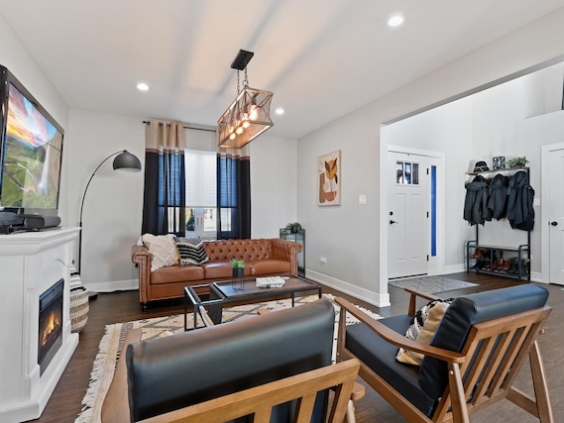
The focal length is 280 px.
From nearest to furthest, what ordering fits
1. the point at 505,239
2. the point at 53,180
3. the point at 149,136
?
the point at 53,180
the point at 149,136
the point at 505,239

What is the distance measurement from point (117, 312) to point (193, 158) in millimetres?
2565

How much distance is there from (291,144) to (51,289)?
4457 millimetres

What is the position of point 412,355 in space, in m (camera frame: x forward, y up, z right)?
(1.41, -0.72, 0.66)

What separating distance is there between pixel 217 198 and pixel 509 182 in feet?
17.0

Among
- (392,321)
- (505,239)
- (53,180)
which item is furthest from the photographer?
(505,239)

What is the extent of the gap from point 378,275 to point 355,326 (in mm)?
1917

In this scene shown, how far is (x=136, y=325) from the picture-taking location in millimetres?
2885

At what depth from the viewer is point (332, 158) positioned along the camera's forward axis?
4.53 metres

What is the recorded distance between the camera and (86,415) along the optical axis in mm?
1635

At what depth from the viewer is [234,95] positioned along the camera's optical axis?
140 inches

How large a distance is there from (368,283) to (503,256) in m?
3.28

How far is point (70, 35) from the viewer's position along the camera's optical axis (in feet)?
7.69

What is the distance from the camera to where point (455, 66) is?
2697 millimetres

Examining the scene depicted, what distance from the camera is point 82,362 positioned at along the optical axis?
221 cm

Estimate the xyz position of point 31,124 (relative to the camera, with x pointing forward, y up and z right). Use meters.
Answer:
(1.93, 0.60, -1.73)

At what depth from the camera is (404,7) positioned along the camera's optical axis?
6.63 feet

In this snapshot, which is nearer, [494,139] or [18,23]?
[18,23]

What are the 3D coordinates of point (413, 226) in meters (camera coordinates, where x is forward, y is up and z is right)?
(5.02, -0.27, 2.36)

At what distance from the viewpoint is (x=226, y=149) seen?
188 inches

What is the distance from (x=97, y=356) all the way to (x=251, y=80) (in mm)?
3020

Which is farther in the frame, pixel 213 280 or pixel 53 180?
pixel 213 280

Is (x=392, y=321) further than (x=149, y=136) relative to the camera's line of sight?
No
